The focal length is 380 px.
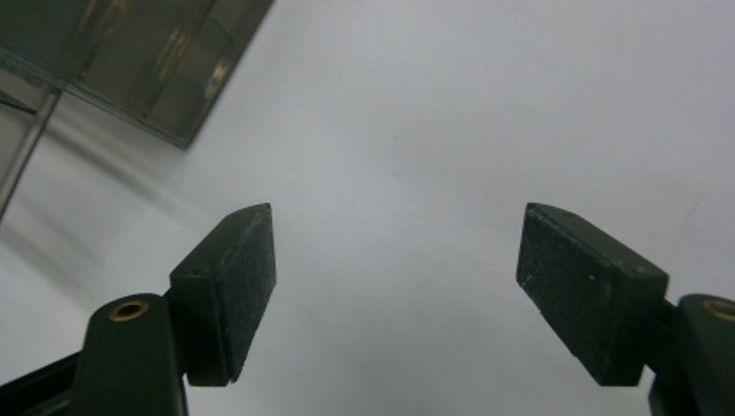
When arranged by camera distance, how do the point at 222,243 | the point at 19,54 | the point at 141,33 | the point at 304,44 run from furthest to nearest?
the point at 304,44 → the point at 141,33 → the point at 19,54 → the point at 222,243

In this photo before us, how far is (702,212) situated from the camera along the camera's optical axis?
15.0cm

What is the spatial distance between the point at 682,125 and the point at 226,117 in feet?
0.713

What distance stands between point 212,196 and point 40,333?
12.7 centimetres

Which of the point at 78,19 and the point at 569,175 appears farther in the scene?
the point at 569,175

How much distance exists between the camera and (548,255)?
0.089 metres

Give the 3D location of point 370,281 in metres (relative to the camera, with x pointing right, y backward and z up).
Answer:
(0.002, -0.175, -0.034)

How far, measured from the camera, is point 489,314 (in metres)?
0.161

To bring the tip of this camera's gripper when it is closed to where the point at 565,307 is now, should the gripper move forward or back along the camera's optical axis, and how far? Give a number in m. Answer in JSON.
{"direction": "back", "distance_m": 0.030}

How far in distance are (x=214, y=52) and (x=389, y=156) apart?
0.108m

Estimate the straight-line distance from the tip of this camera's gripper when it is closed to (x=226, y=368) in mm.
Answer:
58

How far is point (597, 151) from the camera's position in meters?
0.163

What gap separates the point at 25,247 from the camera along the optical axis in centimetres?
22.3

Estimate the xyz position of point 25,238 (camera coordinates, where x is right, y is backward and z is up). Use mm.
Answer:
(-205, -224, -18)

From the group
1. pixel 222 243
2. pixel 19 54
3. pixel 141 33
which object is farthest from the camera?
pixel 141 33

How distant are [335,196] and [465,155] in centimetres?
6.5

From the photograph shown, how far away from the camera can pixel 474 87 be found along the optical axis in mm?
180

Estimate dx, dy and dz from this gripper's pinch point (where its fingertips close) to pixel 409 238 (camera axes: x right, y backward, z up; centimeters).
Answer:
(1.1, -6.2, -0.5)

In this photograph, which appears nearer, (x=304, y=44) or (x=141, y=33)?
(x=141, y=33)

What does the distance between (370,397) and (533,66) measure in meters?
0.169

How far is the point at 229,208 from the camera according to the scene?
0.198 meters

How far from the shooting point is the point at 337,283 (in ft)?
0.585

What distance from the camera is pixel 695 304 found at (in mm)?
64

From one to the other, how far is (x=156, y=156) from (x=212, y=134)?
0.119ft

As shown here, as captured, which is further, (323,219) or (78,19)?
(323,219)

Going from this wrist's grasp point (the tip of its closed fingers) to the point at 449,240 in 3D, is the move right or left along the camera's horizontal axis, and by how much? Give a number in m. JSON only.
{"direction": "right", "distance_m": 0.029}

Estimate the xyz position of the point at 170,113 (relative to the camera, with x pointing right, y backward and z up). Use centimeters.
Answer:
(-9.9, -18.9, 4.8)
